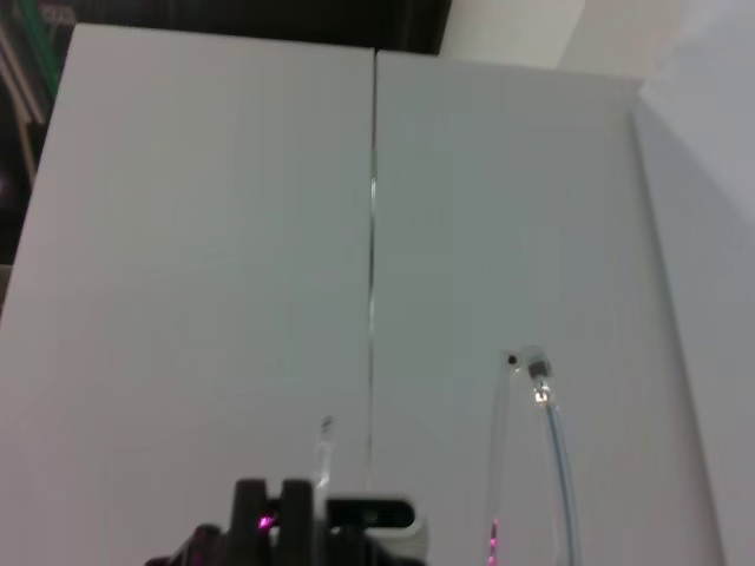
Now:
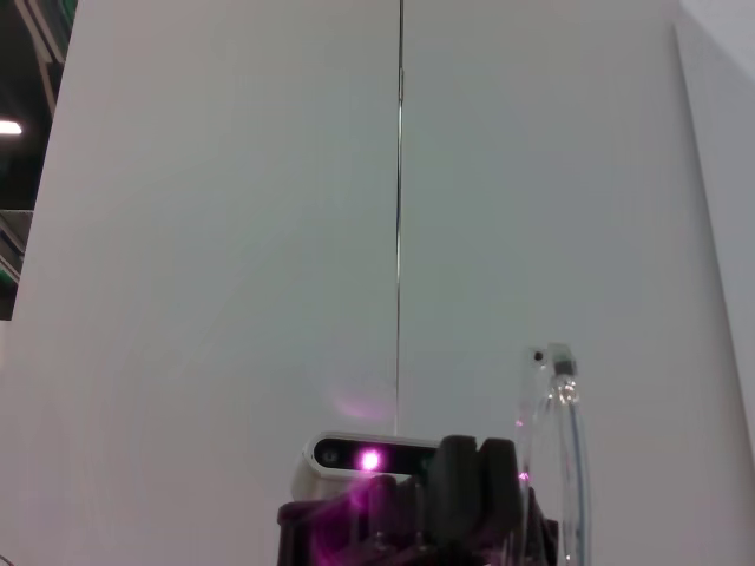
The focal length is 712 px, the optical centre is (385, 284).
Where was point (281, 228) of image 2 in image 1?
[255, 298]
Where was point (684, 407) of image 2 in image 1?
[647, 479]
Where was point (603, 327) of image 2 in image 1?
[568, 399]
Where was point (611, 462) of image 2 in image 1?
[577, 535]
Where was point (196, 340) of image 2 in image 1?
[167, 409]
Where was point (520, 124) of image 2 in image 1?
[488, 201]
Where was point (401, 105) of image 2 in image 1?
[374, 181]
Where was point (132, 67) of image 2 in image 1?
[114, 140]
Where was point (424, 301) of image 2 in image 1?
[394, 371]
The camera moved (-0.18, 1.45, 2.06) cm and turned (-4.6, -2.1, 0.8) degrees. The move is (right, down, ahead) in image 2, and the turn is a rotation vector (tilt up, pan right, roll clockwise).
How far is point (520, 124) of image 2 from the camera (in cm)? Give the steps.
Same point in image 1: (488, 201)
Lens distortion: small
Without the rotation = (488, 201) rotated by (4.6, 2.1, -0.8) degrees = (515, 140)
Parallax in y = 140 − 124 = 16 px
Pixels from centre = 140 − 284 = -144 px
Depth = (focal length × move down − pixels from centre × move ahead) ÷ parallax = (712 × 1.45 − (-144) × 2.06) ÷ 16 = (1032.4 − (-296.64)) ÷ 16 = 1329.04 ÷ 16 = 83.1 cm
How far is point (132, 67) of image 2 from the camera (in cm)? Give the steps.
Same point in image 1: (114, 140)
Lens distortion: small
Without the rotation = (114, 140) rotated by (4.6, 2.1, -0.8) degrees = (136, 85)
Parallax in y = 85 − 67 = 18 px
Pixels from centre = 85 − 284 = -199 px
Depth = (focal length × move down − pixels from centre × move ahead) ÷ parallax = (712 × 1.45 − (-199) × 2.06) ÷ 18 = (1032.4 − (-409.94)) ÷ 18 = 1442.34 ÷ 18 = 80.1 cm
